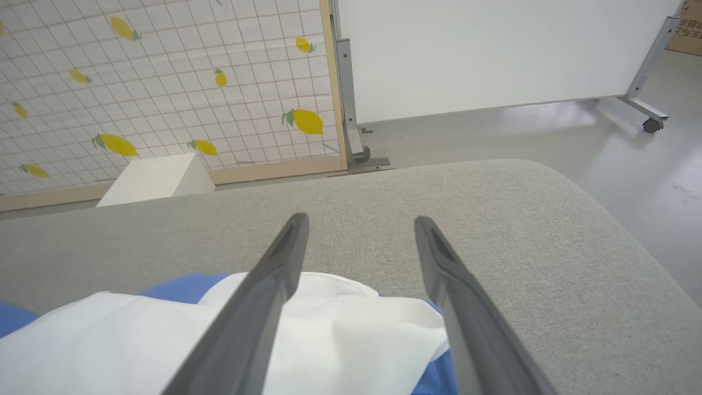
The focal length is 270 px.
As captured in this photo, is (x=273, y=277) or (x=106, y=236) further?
(x=106, y=236)

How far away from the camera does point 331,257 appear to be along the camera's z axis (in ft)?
0.88

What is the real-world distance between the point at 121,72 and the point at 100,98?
109 millimetres

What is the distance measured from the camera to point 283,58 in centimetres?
65.3

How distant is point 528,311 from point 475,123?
3.143 feet

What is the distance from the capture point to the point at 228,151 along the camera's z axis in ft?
2.71

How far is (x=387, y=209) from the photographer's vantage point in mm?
314

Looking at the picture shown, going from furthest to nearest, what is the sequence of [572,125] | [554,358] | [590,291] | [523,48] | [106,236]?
[572,125], [523,48], [106,236], [590,291], [554,358]

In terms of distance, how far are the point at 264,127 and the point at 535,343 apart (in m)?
0.76

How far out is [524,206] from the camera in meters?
0.31

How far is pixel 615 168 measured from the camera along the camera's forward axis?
796 millimetres

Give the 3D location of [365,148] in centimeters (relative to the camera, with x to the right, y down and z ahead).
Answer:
(4.7, -16.1, 90.5)

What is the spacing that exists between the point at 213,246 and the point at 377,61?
74.8cm

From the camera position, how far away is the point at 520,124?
101.7cm

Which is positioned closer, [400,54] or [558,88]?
[400,54]

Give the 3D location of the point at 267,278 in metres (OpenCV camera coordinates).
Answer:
(-0.024, 0.024, 0.078)

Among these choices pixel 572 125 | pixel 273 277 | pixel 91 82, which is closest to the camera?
pixel 273 277

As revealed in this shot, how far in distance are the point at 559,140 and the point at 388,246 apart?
3.192 ft

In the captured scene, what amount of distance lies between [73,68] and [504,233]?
3.196 feet

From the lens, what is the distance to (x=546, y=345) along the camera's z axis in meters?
0.20

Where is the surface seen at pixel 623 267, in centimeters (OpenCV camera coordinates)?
(25.7, 6.7, 24.6)

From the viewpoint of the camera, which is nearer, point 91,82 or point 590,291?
point 590,291

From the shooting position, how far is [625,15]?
2.536 ft
